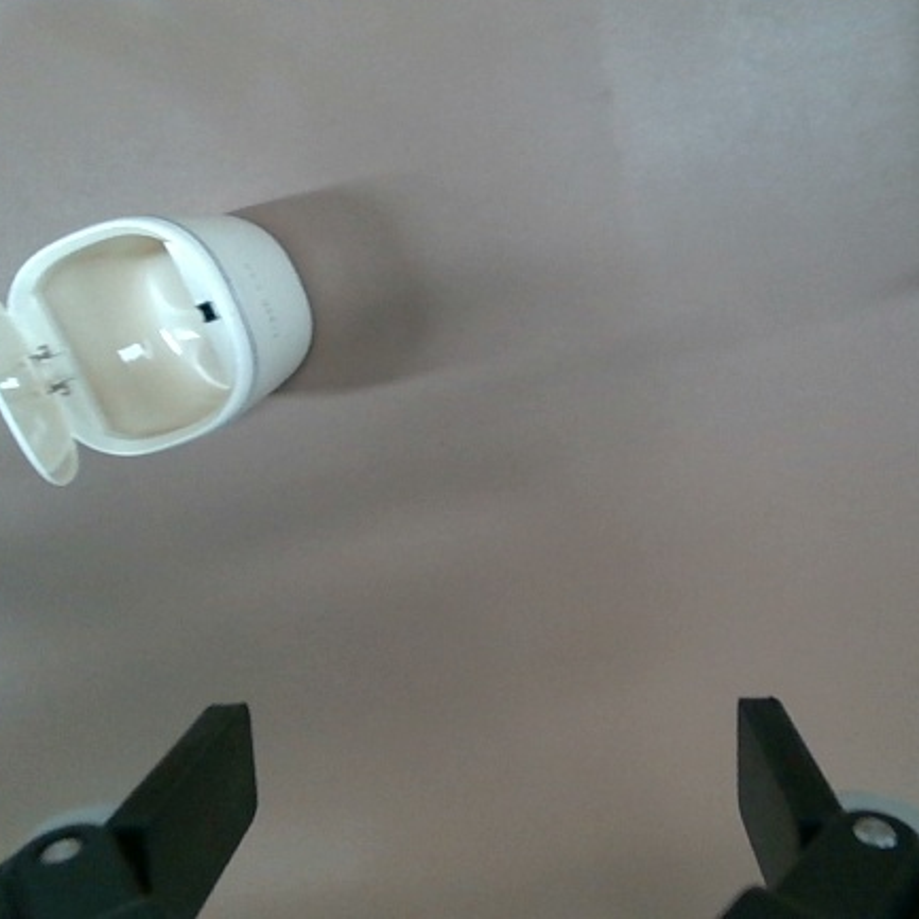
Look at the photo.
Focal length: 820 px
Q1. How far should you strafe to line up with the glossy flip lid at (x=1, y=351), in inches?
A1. Roughly 10.9in left for the glossy flip lid at (x=1, y=351).

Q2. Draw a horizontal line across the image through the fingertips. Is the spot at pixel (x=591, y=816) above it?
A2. No.

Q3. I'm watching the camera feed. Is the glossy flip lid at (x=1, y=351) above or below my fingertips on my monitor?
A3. In the 2D image, the glossy flip lid at (x=1, y=351) is above the fingertips.

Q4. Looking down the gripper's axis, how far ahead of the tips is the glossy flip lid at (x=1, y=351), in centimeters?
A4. Close to 27.0cm.

